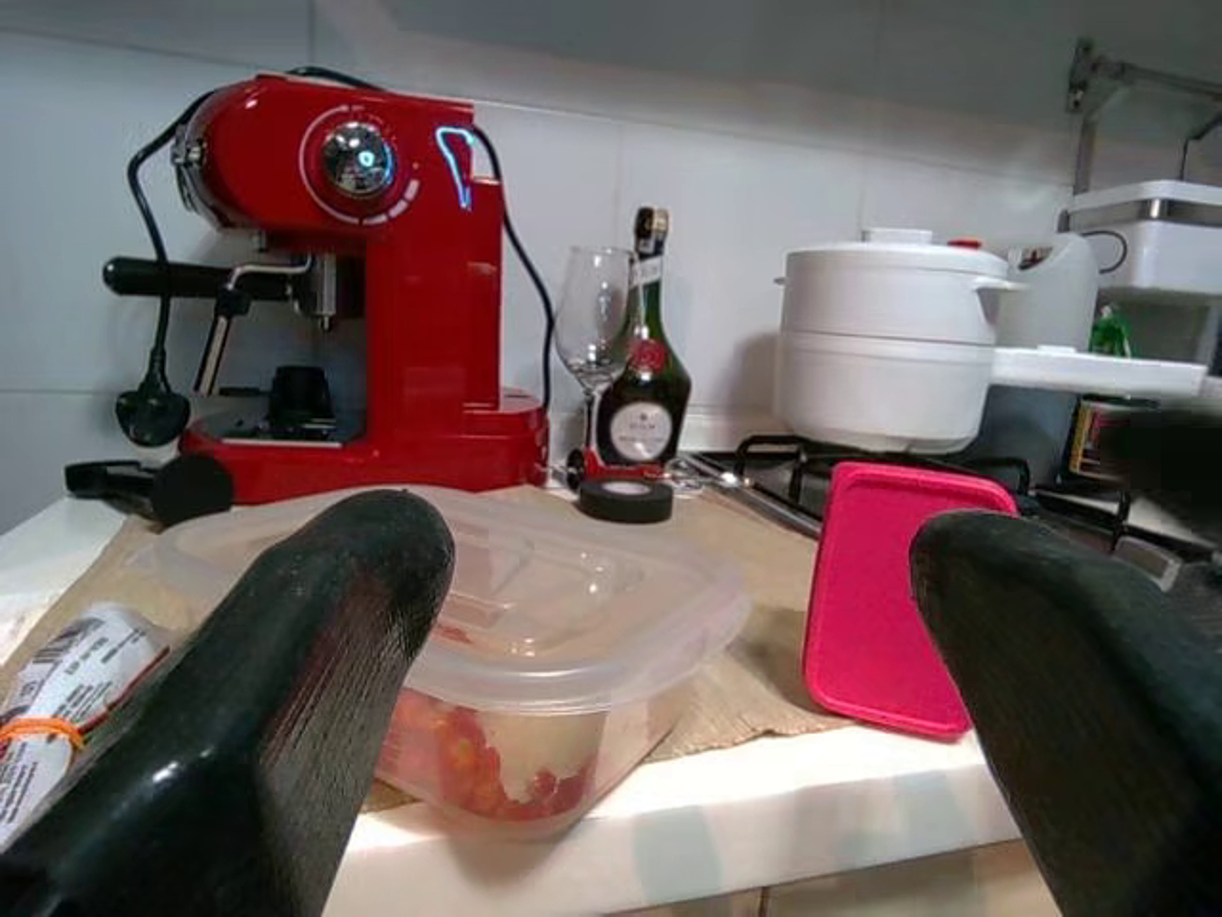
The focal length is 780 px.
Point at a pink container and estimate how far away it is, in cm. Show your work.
Position in the image: (871, 667)
Endpoints: (877, 723), (928, 472)
Apparent size = sqrt((928 - 877)^2 + (723 - 472)^2) = 256 px
True size: about 9.8 cm
Distance from the camera = focal length * true size / apparent size = 780 * 9.8 / 256 = 29.9 cm
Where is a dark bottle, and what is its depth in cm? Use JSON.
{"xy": [642, 409], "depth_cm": 72.5}
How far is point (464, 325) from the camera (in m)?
0.569
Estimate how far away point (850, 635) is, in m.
0.297
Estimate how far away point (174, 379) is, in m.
0.685
